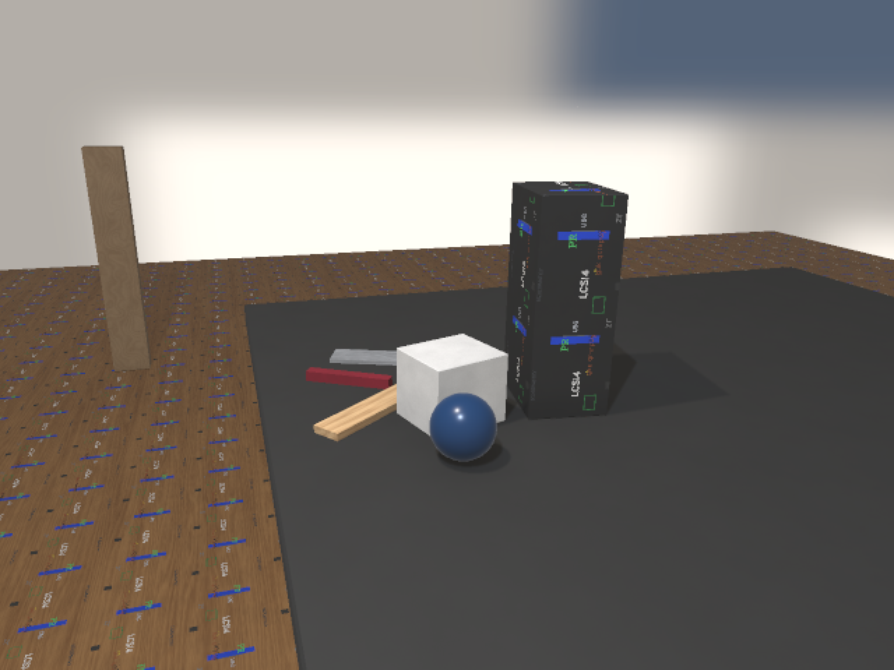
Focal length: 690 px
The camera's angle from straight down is 71°.
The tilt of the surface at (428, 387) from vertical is 0°.
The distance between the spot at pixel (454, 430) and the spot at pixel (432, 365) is 7 centimetres.
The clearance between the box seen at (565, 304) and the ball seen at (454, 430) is 7 centimetres.
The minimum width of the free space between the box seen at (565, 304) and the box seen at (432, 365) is 2 centimetres.
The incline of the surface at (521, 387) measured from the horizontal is 90°.
